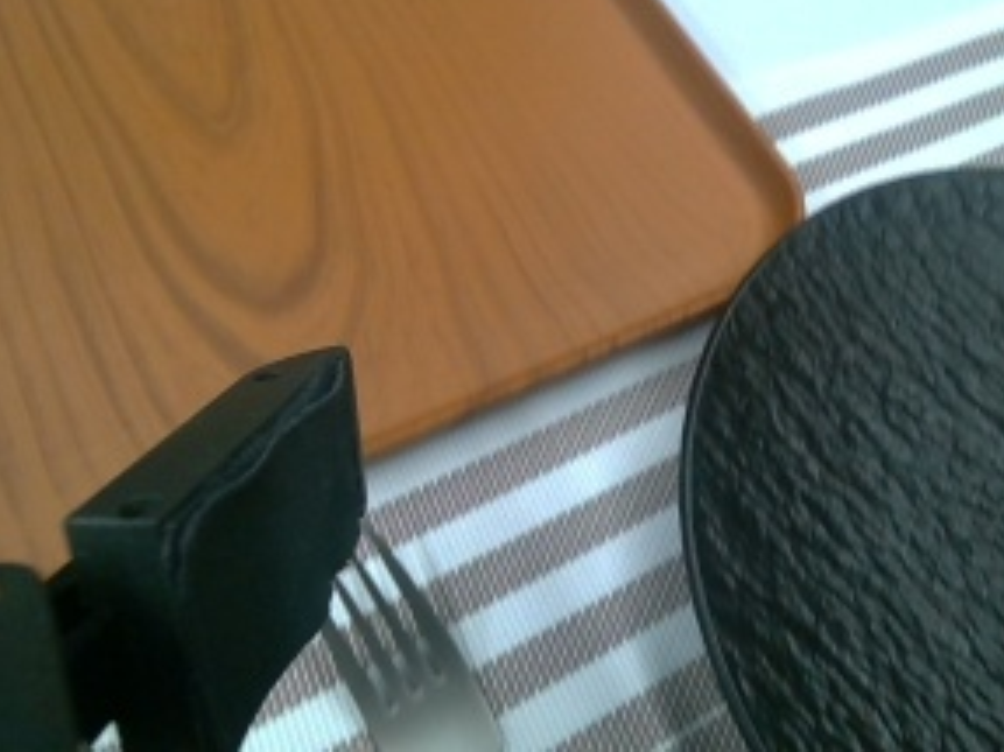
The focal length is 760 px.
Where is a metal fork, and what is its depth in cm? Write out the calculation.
Location: (414, 687)
Endpoints: (345, 685), (448, 633)
Span in the image = sqrt((448 - 345)**2 + (685 - 633)**2) = 115 px
Actual span ~ 2.4 cm
Depth = focal length * actual span / span in the image = 760 * 2.4 / 115 = 15.9 cm
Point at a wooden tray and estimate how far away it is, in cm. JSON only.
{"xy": [271, 134], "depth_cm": 23.6}
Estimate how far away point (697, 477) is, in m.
0.175
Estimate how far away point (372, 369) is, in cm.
20.2
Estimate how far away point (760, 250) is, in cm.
23.0
